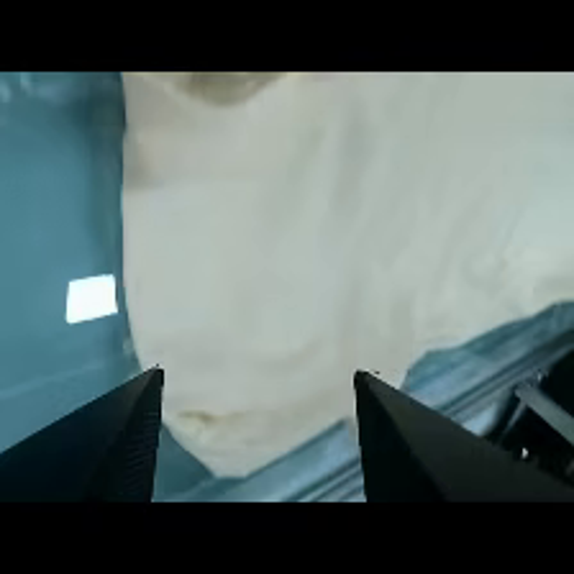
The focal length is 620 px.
Depth estimate for the spot at pixel (237,480), please. Answer in inches. Round it.
14 inches.
what is distance of the spot at pixel (370,231) to the camera
Answer in inches. Round it.
13 inches.
What's the depth of the spot at pixel (483,106) in this frame? Answer in inches. Round it.
14 inches.
Depth reading at the spot at pixel (319,313)? Answer in inches. Round it.
13 inches.
How far back from the lens is the spot at pixel (70,249)? Answer in inches. Round it.
8 inches.
From this vantage point, how far off is the spot at pixel (213,162)? Answer in inches. Round it.
9 inches.
Please compute the straight-line distance between the spot at pixel (319,313) and the spot at pixel (559,344). Answer in inches. Round it.
19 inches.
